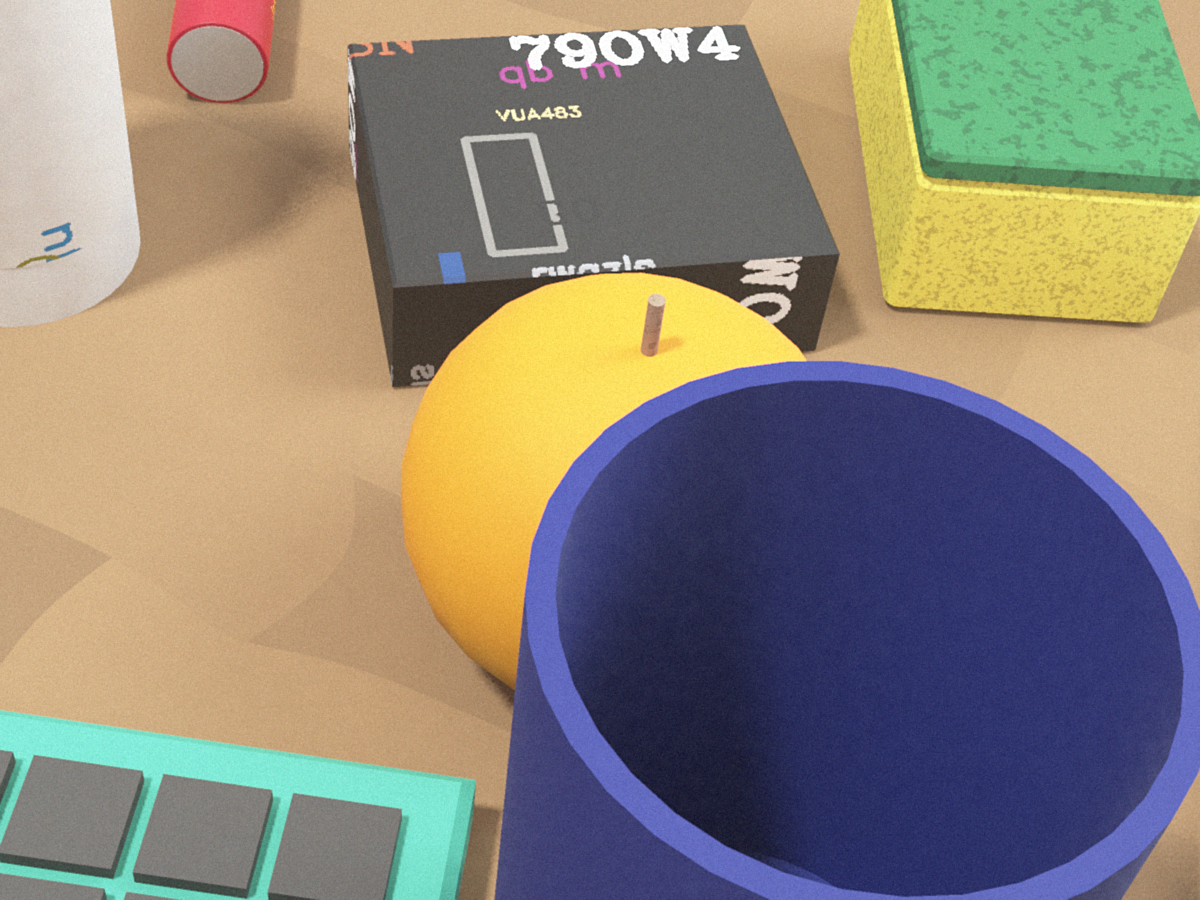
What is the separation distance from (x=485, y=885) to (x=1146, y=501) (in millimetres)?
146

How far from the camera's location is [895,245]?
362mm

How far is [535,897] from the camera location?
0.647ft

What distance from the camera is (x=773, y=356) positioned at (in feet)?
0.896

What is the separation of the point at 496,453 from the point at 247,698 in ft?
0.222

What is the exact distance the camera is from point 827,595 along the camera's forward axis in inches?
9.18

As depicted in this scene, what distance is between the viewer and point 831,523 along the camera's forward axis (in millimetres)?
223

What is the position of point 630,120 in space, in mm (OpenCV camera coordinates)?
(6, -64, 359)

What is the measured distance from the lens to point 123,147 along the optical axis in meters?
0.340

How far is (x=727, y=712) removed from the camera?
0.254m

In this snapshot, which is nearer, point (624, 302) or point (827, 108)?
point (624, 302)

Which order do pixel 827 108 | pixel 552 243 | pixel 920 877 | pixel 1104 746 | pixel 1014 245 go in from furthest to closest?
1. pixel 827 108
2. pixel 1014 245
3. pixel 552 243
4. pixel 920 877
5. pixel 1104 746

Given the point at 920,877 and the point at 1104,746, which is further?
the point at 920,877

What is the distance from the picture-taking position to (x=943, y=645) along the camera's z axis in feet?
0.755

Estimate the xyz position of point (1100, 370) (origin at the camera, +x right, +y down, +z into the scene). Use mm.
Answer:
(99, -16, 364)

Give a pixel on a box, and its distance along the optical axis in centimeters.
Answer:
(576, 178), 34.6 centimeters

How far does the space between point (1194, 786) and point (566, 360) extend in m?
0.128

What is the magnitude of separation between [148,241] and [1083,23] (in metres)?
0.192
